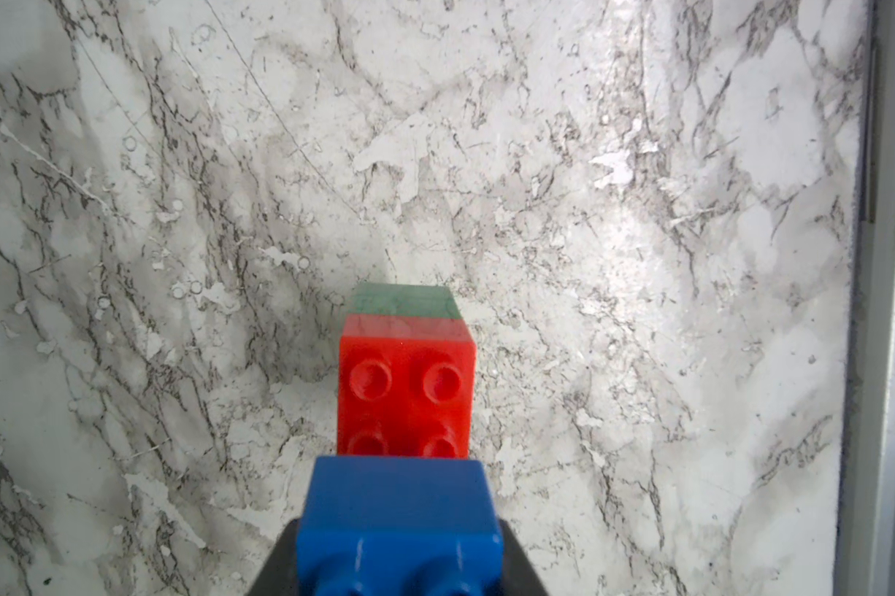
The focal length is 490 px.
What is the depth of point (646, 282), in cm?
20.4
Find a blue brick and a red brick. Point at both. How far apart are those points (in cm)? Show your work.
Blue brick: pixel (396, 583), depth: about 7.1 cm
Red brick: pixel (407, 382), depth: about 10.7 cm
Difference across the image: about 1.9 cm
Depth difference = 10.7 - 7.1 = 3.6 cm
Straight-line distance = sqrt(difference across the image^2 + depth difference^2) = sqrt(1.9^2 + 3.6^2) = 4.1 cm
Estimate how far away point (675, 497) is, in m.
0.221
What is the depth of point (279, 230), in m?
0.197
